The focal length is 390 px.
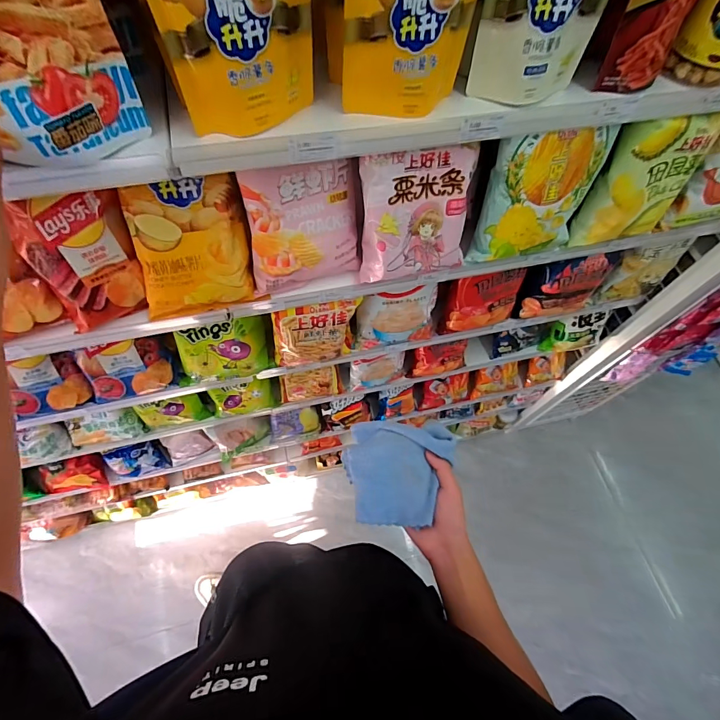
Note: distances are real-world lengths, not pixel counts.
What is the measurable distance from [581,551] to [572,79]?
1704 millimetres

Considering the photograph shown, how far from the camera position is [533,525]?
1593mm

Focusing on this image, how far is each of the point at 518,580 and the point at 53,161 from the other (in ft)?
5.796

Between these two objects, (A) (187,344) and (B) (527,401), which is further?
(B) (527,401)

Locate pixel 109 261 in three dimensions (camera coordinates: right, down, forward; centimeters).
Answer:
(-32.3, -12.4, 50.4)

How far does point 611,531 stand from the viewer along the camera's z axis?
1682mm

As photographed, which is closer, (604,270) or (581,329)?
(604,270)

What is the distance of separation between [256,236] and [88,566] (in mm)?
1522

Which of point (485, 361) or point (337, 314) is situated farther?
point (485, 361)

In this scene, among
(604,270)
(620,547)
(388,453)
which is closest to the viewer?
(388,453)

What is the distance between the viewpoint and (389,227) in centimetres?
53.6

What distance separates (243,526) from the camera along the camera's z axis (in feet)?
4.820

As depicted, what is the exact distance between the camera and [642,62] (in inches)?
18.55

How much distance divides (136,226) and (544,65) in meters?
0.503

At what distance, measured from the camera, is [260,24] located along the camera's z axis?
0.363 metres

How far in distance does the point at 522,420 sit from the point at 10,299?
159.1 cm

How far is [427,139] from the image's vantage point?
46.4 centimetres

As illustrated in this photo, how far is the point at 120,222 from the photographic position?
1.626ft

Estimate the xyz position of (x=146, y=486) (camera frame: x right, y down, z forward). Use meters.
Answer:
(-0.674, 0.406, 1.203)

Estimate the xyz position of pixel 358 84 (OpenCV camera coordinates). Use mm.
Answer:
(-1, -286, 423)

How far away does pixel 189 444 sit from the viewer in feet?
3.358

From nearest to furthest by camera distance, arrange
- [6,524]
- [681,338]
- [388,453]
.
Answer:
[6,524], [388,453], [681,338]

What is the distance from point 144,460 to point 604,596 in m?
1.734
